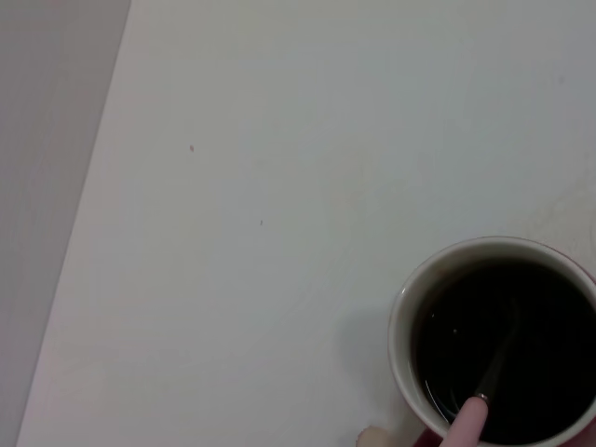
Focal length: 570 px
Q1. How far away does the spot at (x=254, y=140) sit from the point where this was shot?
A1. about 41.2 centimeters

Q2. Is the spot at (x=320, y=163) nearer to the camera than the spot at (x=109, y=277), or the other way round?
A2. the spot at (x=320, y=163)

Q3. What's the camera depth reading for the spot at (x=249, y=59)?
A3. about 44.1 centimeters

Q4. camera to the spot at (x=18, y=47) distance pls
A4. about 42.1 centimeters

